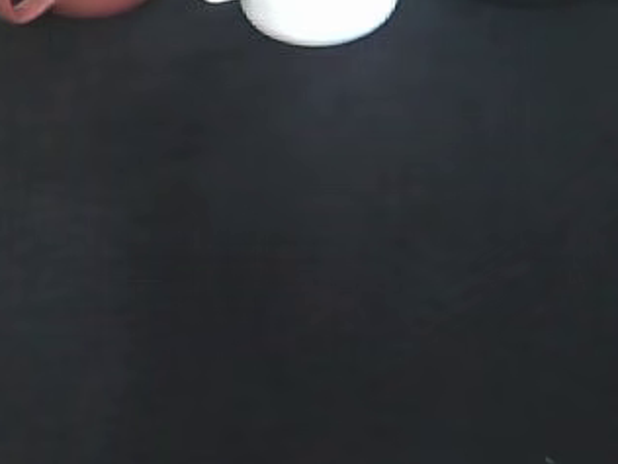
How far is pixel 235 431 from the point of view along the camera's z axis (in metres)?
0.356

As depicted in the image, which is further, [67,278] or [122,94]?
[122,94]

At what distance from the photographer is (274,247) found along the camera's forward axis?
42.8 cm

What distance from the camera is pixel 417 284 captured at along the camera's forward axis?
1.337 ft

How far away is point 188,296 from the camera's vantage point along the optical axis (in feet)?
1.340

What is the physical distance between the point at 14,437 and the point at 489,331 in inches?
7.48

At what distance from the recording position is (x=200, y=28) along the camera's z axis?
565mm

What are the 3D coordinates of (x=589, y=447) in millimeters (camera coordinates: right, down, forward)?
(101, 78, 345)

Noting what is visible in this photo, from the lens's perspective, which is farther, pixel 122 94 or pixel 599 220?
pixel 122 94

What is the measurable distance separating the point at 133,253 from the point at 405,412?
0.147 m

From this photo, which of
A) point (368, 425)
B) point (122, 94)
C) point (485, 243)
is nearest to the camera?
point (368, 425)

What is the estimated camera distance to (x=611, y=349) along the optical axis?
37.8 centimetres

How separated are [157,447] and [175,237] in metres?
0.114

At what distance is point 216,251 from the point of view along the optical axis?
0.428 metres

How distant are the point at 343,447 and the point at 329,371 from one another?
0.036 meters

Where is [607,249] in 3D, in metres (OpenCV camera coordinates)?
(0.129, 0.008, 0.418)

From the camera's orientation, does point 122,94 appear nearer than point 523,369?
No

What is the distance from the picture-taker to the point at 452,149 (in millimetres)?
473

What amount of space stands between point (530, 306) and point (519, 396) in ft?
0.157

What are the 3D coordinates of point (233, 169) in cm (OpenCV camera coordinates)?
(-3.7, -3.0, 47.1)

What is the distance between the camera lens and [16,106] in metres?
0.516

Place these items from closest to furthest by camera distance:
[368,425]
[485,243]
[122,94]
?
[368,425] → [485,243] → [122,94]

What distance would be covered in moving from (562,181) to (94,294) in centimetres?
22.0
